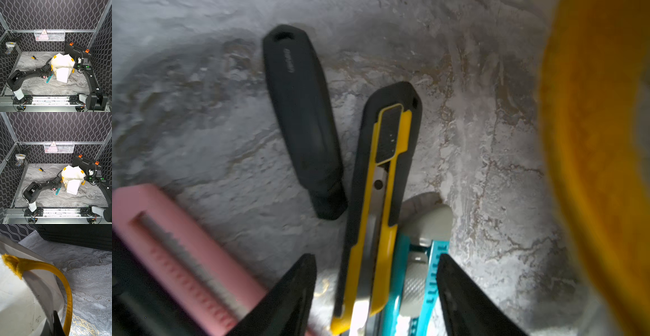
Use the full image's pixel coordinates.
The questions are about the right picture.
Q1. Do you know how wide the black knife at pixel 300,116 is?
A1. Around 1.2 inches.

